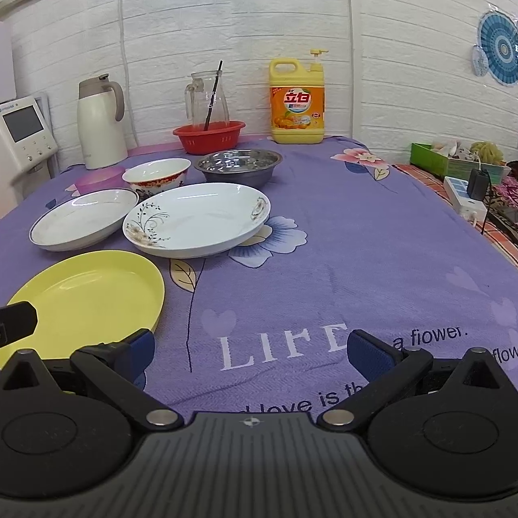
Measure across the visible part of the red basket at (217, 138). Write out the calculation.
Physical size ≈ 14.3 cm
Edge pixels: (180, 141), (239, 135)
Apparent size = √((239 − 180)² + (141 − 135)²) = 59 px
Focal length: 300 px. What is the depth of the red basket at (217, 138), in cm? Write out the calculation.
Distance from the camera = focal length × physical size ÷ apparent size = 300 × 14.3 ÷ 59 = 72.7 cm
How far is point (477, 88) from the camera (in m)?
0.732
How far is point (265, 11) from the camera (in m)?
0.636
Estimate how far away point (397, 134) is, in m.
0.846
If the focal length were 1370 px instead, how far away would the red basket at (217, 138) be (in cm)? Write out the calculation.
Distance from the camera = focal length × physical size ÷ apparent size = 1370 × 14.3 ÷ 59 = 332.1 cm
